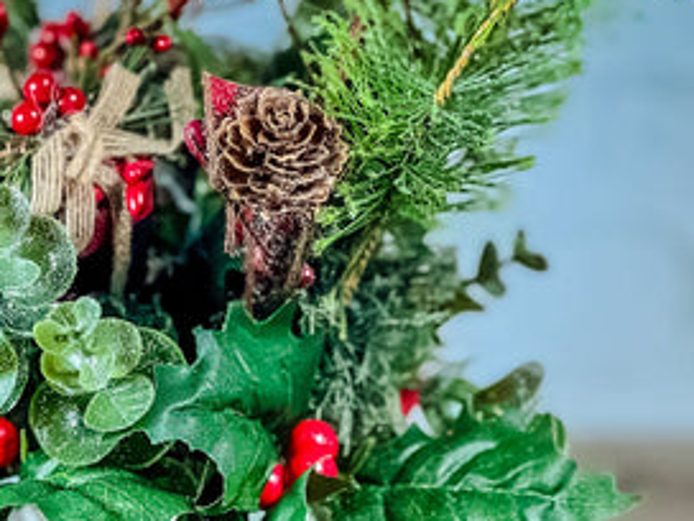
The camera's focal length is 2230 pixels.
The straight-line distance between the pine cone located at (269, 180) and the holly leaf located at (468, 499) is 3.0 in.
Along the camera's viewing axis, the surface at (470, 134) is 16.4 in out.
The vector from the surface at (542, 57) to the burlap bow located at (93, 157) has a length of 3.5 in.
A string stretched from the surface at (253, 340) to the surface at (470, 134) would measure 2.2 in.
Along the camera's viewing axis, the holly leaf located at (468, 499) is 17.0 in out.
